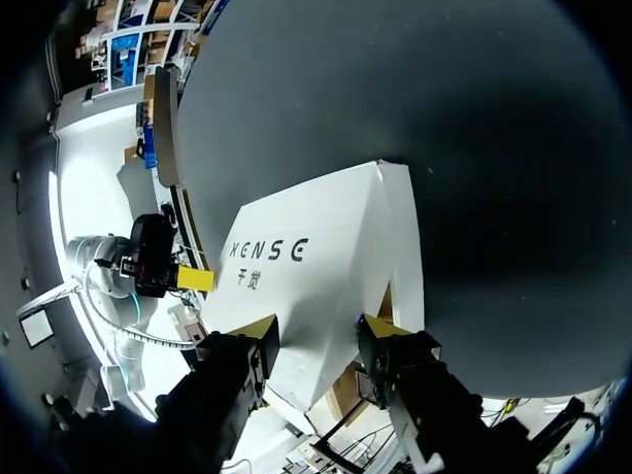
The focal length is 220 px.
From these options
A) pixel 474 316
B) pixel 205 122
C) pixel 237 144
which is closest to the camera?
pixel 474 316

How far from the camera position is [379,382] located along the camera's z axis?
7.0 centimetres

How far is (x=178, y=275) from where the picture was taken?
190 millimetres

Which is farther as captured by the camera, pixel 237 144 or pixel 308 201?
pixel 237 144

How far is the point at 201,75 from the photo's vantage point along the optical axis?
370mm

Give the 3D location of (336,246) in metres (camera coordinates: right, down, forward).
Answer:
(0.011, 0.005, 0.112)

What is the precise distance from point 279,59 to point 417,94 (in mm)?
174

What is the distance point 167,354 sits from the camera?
233.4cm

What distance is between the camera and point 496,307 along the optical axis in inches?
4.41

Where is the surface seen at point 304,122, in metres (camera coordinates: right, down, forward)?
(-0.012, -0.115, 0.196)

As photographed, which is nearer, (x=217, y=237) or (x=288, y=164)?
(x=288, y=164)

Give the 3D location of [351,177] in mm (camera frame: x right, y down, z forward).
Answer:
(20, -35, 123)

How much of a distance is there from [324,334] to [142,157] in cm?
246.8

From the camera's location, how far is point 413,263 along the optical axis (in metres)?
0.134

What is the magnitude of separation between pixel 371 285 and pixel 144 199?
10.396ft

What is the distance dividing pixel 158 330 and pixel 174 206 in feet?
8.395

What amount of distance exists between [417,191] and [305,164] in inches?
4.62

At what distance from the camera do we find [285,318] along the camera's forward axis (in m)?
0.120

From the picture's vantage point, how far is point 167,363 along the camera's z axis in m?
2.305

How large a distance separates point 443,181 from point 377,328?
0.104 metres

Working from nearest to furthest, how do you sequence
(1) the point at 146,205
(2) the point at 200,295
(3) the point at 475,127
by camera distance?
(3) the point at 475,127 < (2) the point at 200,295 < (1) the point at 146,205

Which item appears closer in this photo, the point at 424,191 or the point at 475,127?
the point at 475,127

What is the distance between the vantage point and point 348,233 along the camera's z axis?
110mm
